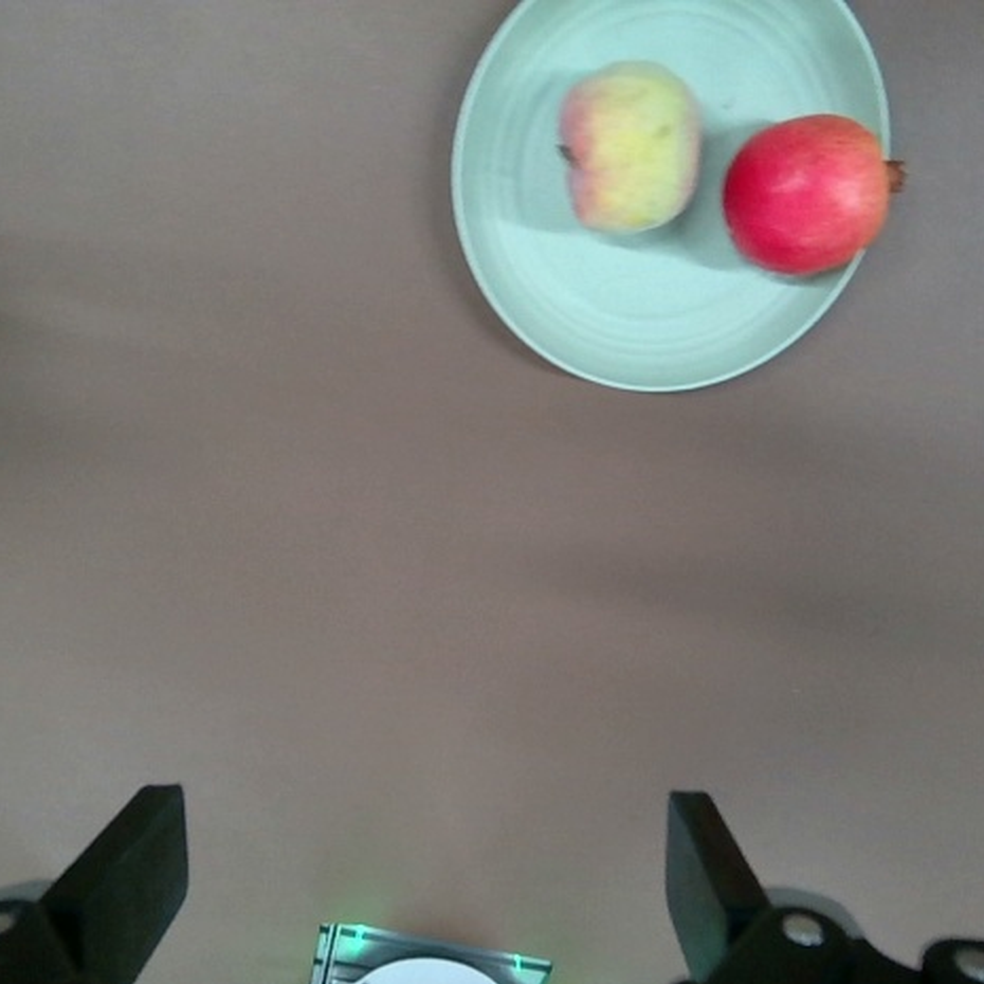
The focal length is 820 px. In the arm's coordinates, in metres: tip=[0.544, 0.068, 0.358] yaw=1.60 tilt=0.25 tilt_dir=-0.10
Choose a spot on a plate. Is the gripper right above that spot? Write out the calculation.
Plate: pixel (648, 312)
Going straight down, the gripper lands at: (481, 401)
Offset right in the image ≈ 0.097 m
Offset up in the image ≈ 0.053 m
Image right, in the arm's axes = (cos(yaw), sin(yaw)) = (cos(1.60), sin(1.60)) = (-0.029, 1.000)
Image up, in the arm's axes = (-sin(yaw), cos(yaw)) = (-1.000, -0.029)
Move = offset right · image right + offset up · image up = 0.097 · (-0.029, 1.000) + 0.053 · (-1.000, -0.029) = (-0.056, 0.095) m
Target = tip + move = (0.544, 0.068) + (-0.056, 0.095) = (0.488, 0.163) m
Length of the move = √((-0.056)² + 0.095²) = 0.110 m
Lined up (within 0.02 m)? 0.110 ≥ 0.02, so no
